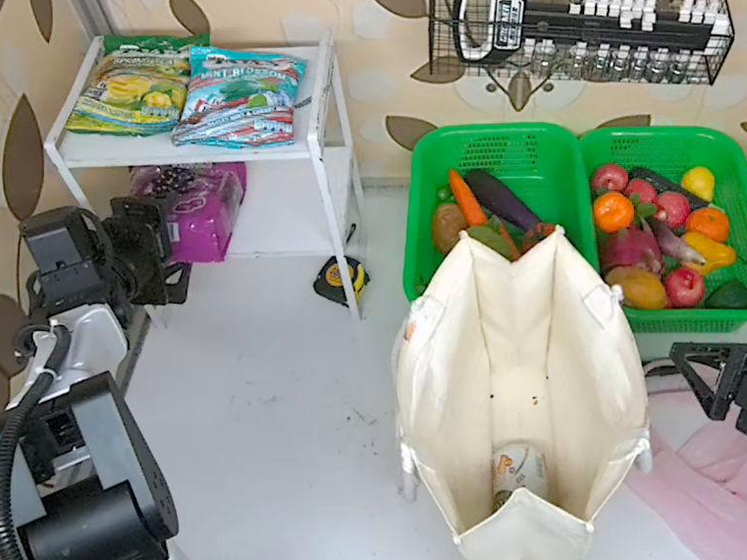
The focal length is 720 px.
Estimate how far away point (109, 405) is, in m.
0.490
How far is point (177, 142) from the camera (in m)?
0.775
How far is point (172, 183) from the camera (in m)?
0.915
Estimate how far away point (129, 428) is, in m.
0.516
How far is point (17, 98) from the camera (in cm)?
86.7
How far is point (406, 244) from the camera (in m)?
1.024
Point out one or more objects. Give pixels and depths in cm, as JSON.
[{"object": "purple eggplant", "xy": [492, 191], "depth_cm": 116.0}]
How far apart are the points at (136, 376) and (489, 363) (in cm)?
49.4
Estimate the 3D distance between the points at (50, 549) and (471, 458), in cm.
49.8
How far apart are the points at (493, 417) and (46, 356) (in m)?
0.540
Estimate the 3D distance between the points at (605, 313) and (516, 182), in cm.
50.7
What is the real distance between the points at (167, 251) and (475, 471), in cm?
44.0
